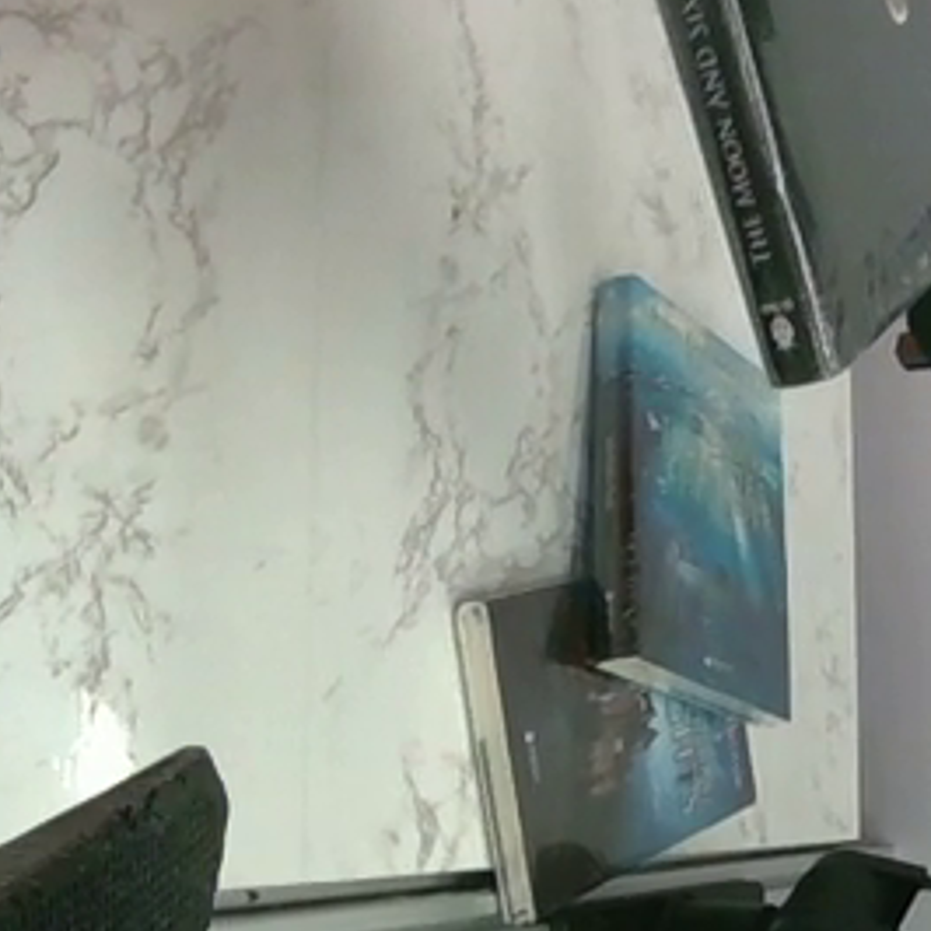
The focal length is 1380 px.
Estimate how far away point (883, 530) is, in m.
1.01
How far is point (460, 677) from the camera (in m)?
0.64
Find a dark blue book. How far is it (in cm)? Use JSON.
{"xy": [684, 418], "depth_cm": 74.1}
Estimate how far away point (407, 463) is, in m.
0.61
